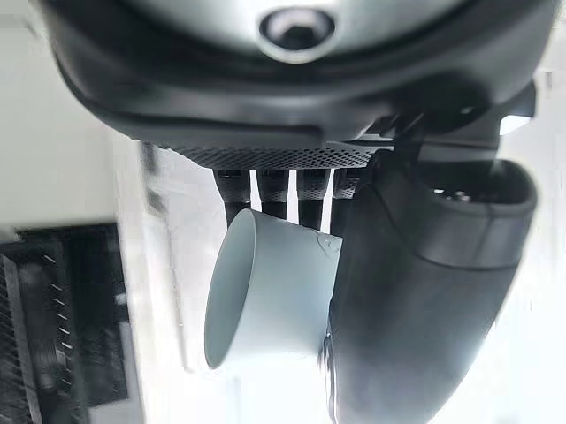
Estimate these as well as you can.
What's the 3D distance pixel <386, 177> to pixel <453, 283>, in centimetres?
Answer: 2.8 centimetres
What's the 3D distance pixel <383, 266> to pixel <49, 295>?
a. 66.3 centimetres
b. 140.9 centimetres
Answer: a. 66.3 centimetres
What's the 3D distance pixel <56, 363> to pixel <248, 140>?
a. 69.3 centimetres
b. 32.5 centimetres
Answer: a. 69.3 centimetres
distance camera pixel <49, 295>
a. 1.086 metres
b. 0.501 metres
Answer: b. 0.501 metres
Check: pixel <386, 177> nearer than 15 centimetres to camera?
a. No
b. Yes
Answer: b. Yes
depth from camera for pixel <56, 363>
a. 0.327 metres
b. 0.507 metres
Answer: b. 0.507 metres
